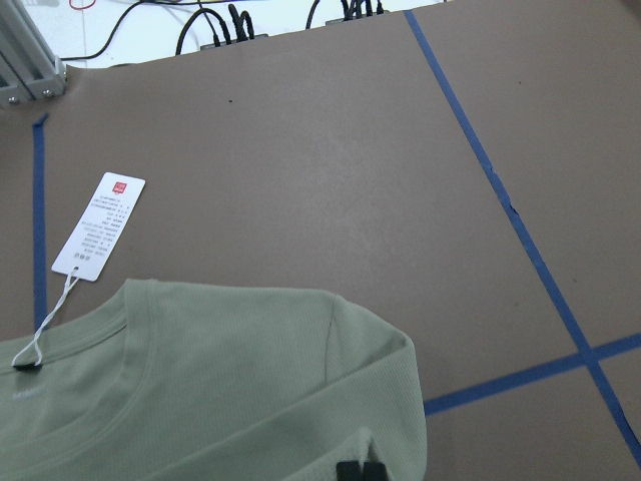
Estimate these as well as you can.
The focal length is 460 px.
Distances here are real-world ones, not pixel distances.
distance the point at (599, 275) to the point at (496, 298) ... 9.0 cm
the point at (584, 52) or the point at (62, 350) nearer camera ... the point at (62, 350)
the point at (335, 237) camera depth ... 38.9 cm
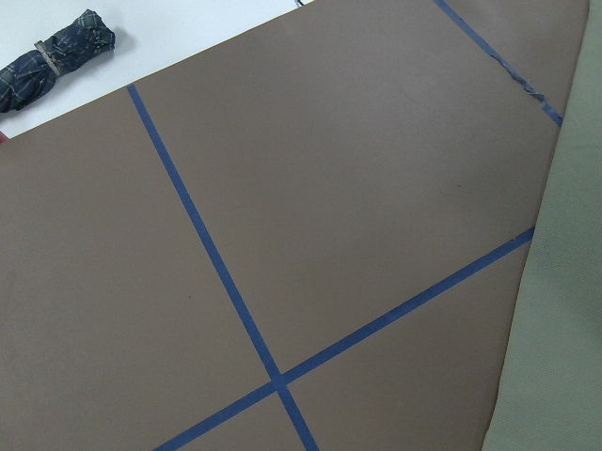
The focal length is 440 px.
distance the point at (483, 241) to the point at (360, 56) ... 26.9 cm
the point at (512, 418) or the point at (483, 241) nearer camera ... the point at (512, 418)
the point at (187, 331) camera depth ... 41.6 cm
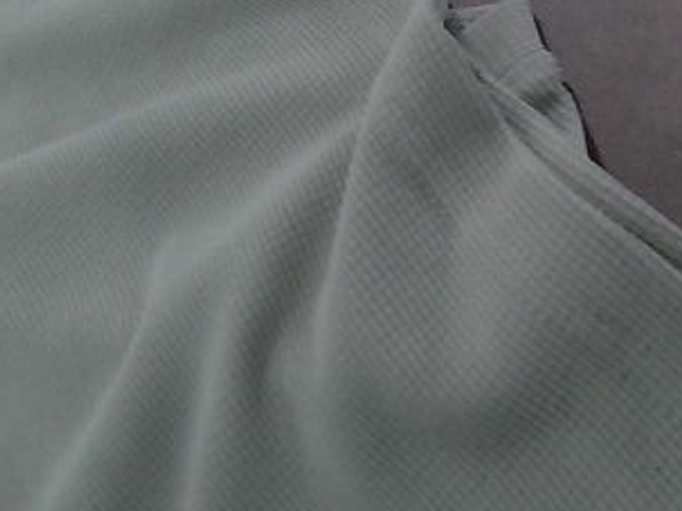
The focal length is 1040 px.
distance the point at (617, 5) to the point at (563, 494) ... 10.6 cm
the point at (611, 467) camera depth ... 19.7 cm
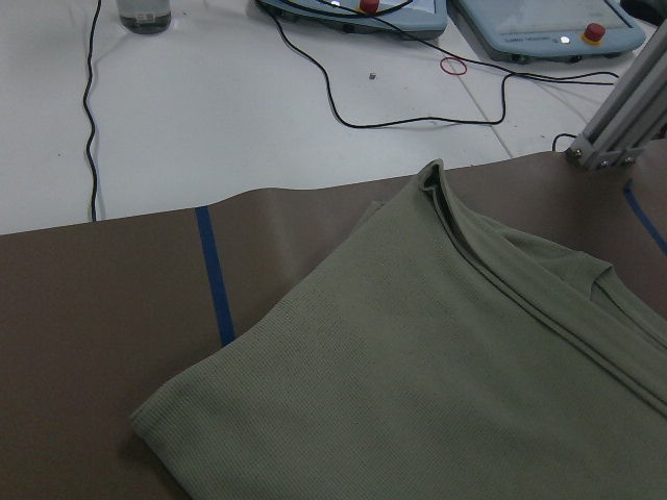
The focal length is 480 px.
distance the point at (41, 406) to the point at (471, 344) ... 29.0 cm
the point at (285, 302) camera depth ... 35.6 cm
